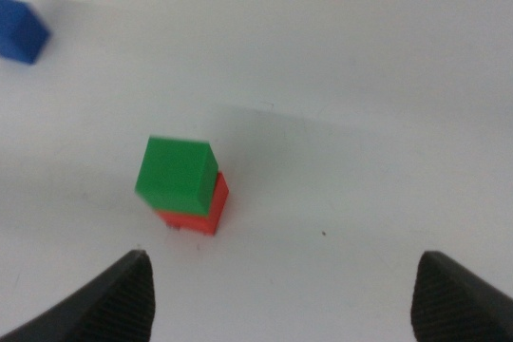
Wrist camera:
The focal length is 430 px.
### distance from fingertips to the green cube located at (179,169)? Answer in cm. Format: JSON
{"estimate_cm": 24.0}

